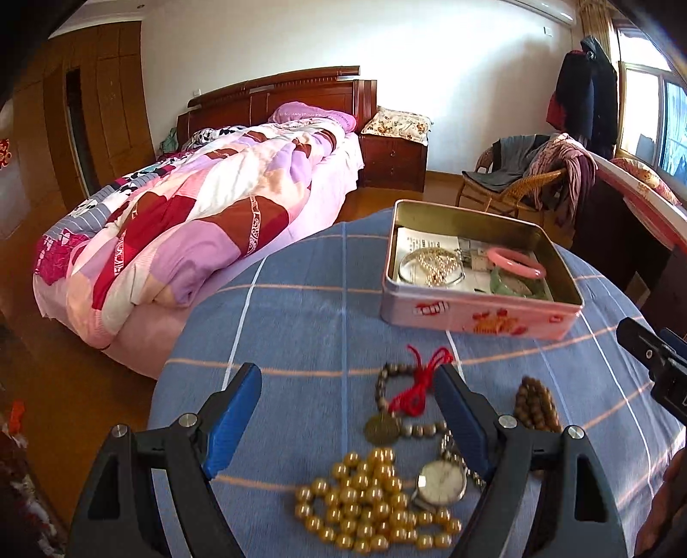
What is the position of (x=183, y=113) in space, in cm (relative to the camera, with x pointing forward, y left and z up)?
(200.6, 182.6, 205.2)

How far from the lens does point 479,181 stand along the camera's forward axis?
3.531 feet

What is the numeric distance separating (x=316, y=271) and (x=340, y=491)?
0.21 meters

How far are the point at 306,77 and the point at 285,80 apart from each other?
200 mm

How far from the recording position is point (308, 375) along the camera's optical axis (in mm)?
192

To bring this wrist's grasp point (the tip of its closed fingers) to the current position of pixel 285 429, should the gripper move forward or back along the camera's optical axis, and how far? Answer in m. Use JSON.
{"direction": "forward", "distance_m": 0.029}

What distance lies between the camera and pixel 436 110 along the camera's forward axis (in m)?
1.79

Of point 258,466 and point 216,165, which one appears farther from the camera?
point 216,165

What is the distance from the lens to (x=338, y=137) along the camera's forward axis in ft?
4.53

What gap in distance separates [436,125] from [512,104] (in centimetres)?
81.8

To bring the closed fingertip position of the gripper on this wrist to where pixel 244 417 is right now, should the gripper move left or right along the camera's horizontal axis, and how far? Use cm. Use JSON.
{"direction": "left", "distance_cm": 3.7}

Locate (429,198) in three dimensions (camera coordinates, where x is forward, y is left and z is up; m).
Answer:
(1.883, -0.640, 0.753)

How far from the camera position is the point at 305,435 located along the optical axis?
0.518ft

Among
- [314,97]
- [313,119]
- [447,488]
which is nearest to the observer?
[447,488]

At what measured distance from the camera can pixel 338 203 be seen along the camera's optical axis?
4.418ft

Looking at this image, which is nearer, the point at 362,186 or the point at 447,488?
the point at 447,488

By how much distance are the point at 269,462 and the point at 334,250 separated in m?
0.23

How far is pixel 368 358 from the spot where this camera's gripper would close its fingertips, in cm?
7.7

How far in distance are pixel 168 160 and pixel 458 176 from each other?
8.275 feet

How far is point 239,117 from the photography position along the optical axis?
188.2 centimetres

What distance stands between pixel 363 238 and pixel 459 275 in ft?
0.41

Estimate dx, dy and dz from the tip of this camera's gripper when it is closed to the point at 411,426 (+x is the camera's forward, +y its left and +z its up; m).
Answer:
(0.025, -0.043, -0.051)

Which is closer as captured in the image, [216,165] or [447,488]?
[447,488]

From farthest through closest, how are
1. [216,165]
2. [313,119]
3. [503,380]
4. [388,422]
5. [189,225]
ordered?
[313,119], [216,165], [189,225], [503,380], [388,422]

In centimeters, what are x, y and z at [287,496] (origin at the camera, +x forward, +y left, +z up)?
(12.5, 3.6, -12.3)

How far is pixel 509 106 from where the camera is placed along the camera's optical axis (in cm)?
157.5

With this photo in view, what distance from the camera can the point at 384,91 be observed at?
69.30 inches
